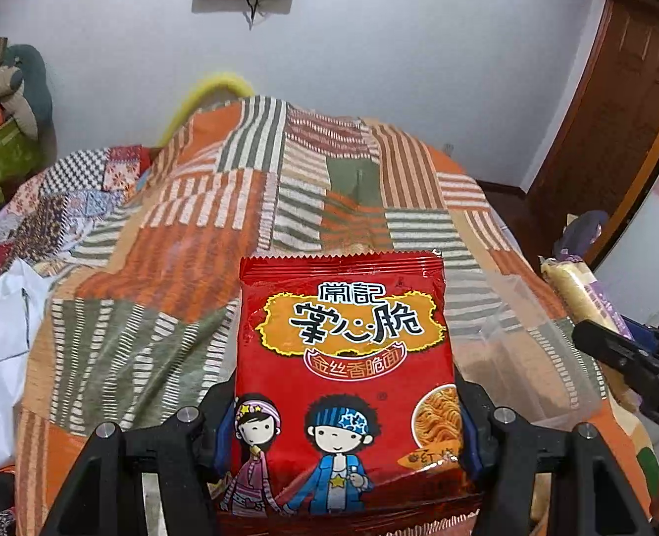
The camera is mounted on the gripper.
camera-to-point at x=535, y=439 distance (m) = 0.05
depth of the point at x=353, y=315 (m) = 0.10
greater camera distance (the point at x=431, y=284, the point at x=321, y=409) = point at x=431, y=284
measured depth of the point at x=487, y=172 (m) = 1.85
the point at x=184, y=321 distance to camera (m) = 0.23
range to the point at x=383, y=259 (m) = 0.12
